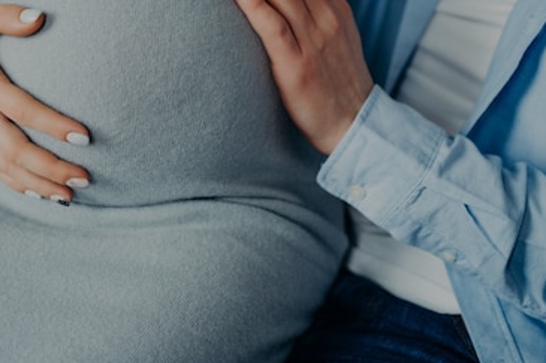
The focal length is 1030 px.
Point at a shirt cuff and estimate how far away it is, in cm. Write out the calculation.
Location: (383, 160)
Endpoints: (359, 211), (407, 106)
Apparent span = √((407 - 359)² + (211 - 106)²) = 115 px
Actual span ≈ 9.7 cm
Distance = focal length · actual span / apparent span = 1030 · 9.7 / 115 = 86.9 cm
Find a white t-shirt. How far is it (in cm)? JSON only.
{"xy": [473, 48], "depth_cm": 99.2}
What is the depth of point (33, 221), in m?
0.875
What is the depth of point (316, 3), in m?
0.875
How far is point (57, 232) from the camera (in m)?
0.863
